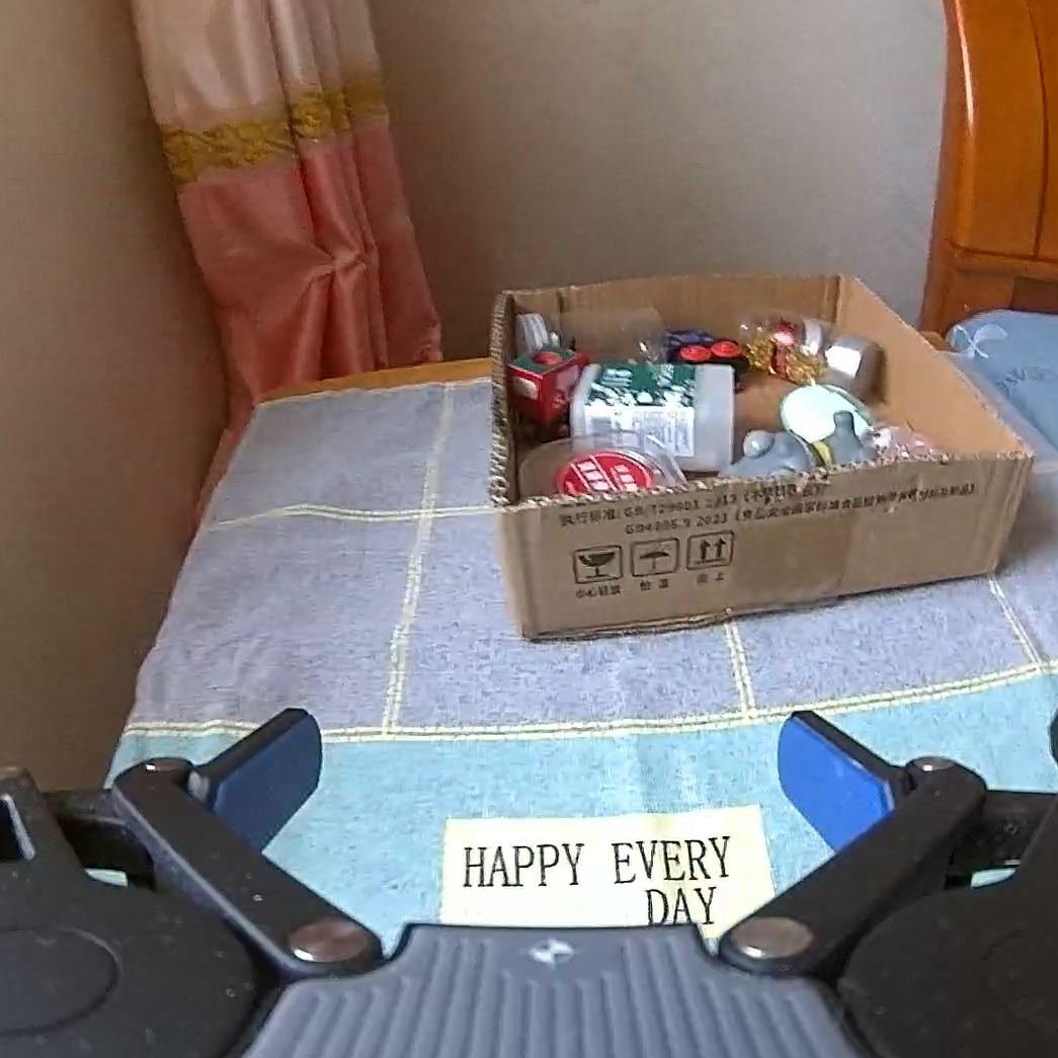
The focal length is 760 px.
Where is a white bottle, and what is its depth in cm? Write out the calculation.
Location: (679, 406)
Edges: (570, 414), (733, 418)
Size in the image = √((733 − 570)² + (418 − 414)²) = 163 px
Physical size ≈ 8.3 cm
Distance = focal length × physical size / size in the image = 760 × 8.3 / 163 = 38.7 cm
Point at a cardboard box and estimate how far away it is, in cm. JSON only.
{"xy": [719, 548], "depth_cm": 31.7}
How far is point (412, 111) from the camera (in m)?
0.89
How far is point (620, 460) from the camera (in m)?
0.35
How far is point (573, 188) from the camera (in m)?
0.96
